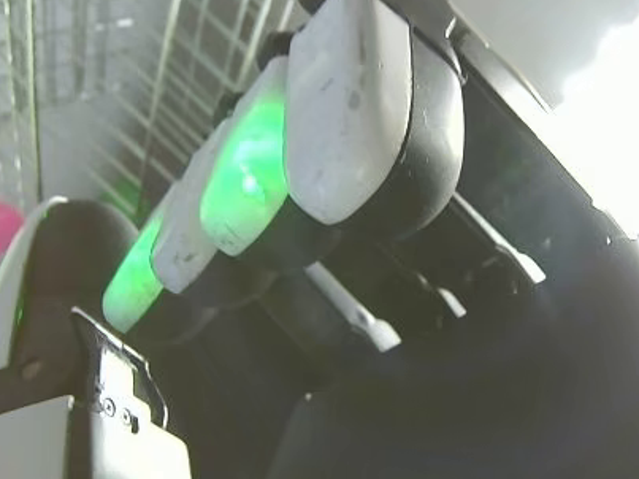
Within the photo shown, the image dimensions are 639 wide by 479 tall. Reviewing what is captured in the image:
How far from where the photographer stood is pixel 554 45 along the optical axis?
363 millimetres

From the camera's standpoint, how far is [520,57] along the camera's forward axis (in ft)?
1.254

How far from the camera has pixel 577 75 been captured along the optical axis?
1.196ft

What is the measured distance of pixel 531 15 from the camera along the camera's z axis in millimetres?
362

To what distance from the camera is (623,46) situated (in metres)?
0.337

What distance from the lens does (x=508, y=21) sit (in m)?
0.373

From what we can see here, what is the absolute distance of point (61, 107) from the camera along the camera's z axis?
0.416 metres

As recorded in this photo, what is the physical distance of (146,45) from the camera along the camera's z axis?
0.422 meters
